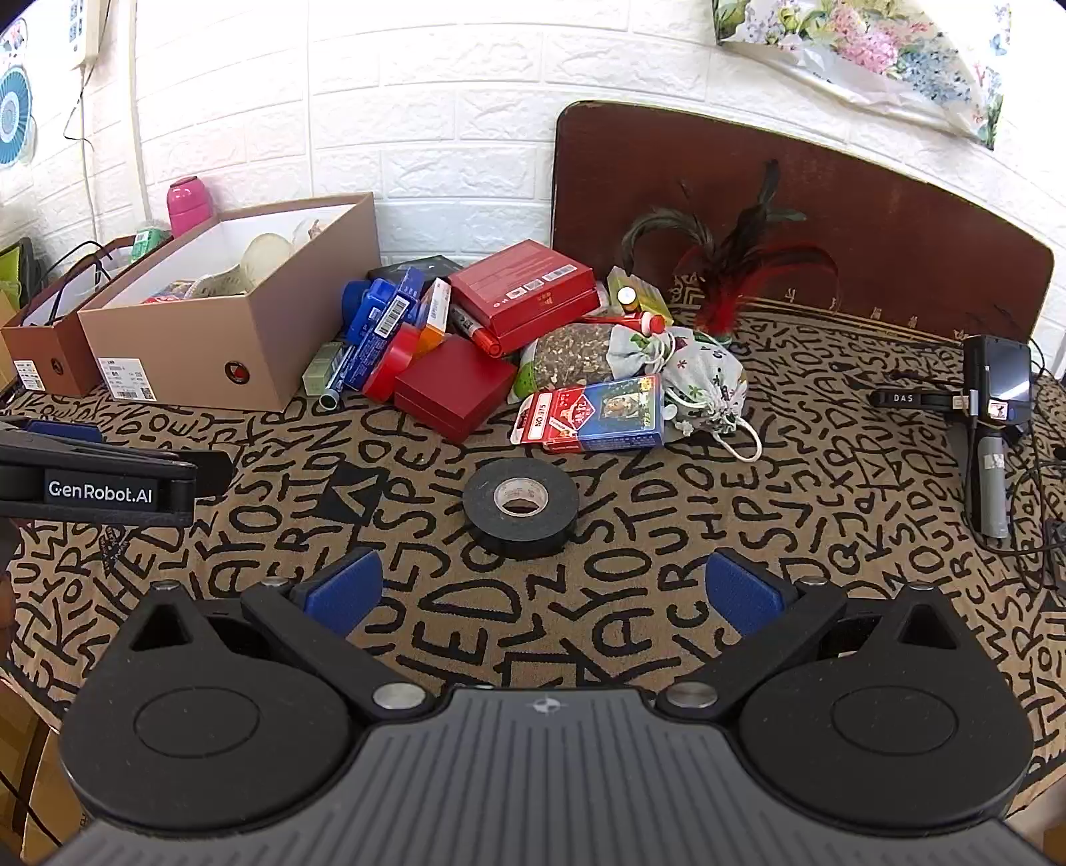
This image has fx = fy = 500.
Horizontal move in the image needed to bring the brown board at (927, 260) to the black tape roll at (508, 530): left.
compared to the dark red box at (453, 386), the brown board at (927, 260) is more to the right in this shot.
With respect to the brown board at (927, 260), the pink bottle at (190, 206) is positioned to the left in the frame.
